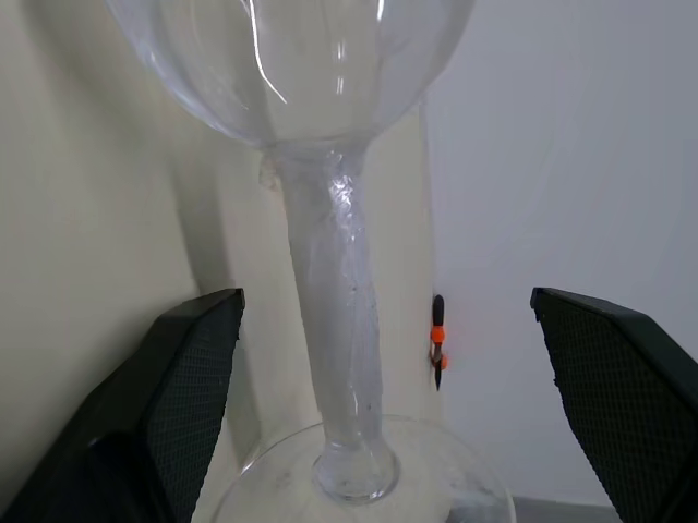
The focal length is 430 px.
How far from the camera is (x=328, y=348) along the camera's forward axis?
9.6cm

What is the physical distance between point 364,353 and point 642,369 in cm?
5.3

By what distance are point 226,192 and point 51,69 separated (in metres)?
0.05

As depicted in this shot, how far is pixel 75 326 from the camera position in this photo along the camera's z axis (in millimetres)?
73

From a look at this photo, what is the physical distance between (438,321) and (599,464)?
52.6 cm

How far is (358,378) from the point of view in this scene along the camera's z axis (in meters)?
0.10

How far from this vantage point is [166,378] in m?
0.06

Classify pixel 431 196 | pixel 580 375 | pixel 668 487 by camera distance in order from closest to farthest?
pixel 668 487, pixel 580 375, pixel 431 196

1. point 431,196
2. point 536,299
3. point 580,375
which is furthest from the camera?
point 431,196

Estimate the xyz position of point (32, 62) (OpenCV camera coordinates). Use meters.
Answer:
(-0.050, -0.032, 0.067)

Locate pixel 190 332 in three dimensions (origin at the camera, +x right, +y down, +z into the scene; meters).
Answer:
(-0.025, 0.011, 0.070)

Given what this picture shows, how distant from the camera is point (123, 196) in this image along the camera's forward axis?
3.21 inches

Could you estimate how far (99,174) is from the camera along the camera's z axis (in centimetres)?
7.7

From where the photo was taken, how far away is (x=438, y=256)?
0.61 m

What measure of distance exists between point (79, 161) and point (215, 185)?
0.04 m

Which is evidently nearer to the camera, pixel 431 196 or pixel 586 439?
pixel 586 439

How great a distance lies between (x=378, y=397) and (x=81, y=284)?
0.226 feet

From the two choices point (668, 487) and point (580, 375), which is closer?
point (668, 487)

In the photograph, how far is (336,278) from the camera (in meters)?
0.09

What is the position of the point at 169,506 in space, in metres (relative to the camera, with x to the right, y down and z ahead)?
(-0.025, 0.035, 0.061)

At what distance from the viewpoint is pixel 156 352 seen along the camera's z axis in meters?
0.07
